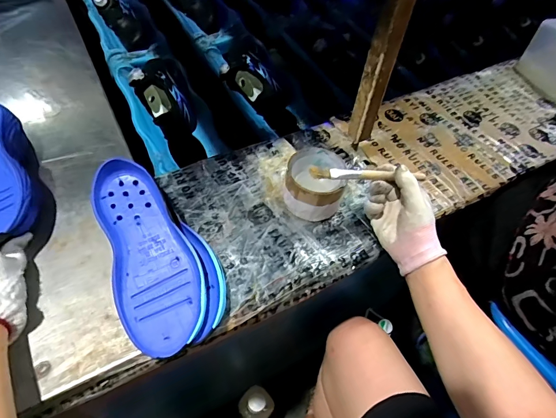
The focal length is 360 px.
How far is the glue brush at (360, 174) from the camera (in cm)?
42.0
